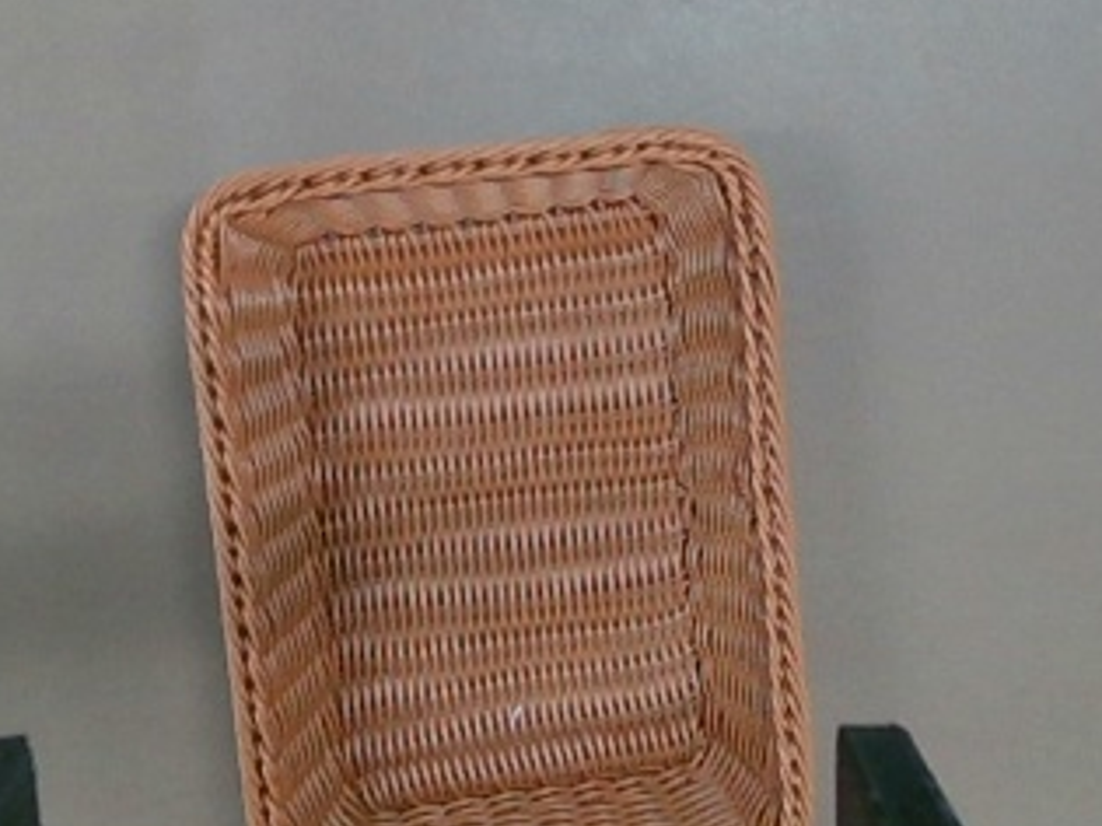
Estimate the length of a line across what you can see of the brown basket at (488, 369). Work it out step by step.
Physical size ≈ 23.9 cm
Edge pixels: (223, 564), (790, 508)
Size in pixels = √((790 − 223)² + (564 − 508)²) = 570 px
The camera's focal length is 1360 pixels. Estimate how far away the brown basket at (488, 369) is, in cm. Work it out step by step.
Distance from the camera = focal length × physical size / size in pixels = 1360 × 23.9 / 570 = 57.0 cm
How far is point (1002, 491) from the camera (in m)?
0.63
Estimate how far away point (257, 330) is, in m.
0.59
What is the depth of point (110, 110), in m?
0.61
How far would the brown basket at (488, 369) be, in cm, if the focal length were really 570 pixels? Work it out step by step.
Distance from the camera = focal length × physical size / size in pixels = 570 × 23.9 / 570 = 23.9 cm
